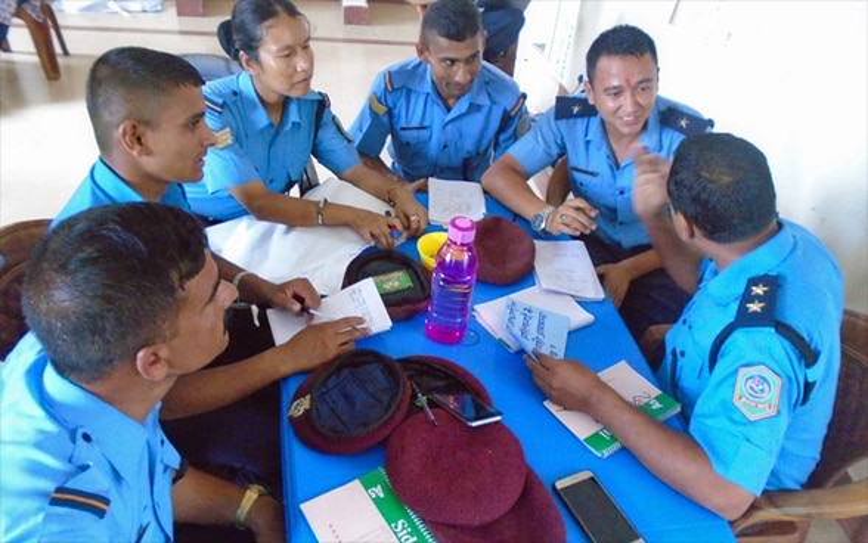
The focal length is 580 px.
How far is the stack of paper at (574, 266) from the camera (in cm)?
150.3
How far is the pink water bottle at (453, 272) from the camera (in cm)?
124.2
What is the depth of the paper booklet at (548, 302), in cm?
134.7
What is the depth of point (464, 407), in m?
1.03
